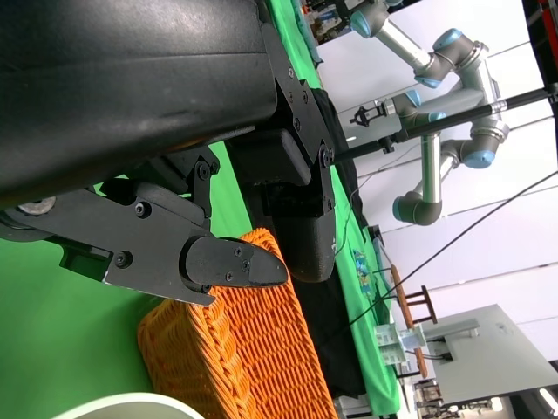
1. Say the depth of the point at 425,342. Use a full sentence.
In this image, the depth of the point at 425,342 is roughly 0.85 m.
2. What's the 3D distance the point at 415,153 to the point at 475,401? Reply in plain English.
Straight-line distance, the point at 415,153 to the point at 475,401: 1.12 m.
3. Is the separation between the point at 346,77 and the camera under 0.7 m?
nope
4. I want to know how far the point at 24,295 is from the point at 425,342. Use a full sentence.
The Euclidean distance from the point at 24,295 to the point at 425,342 measures 0.87 m.
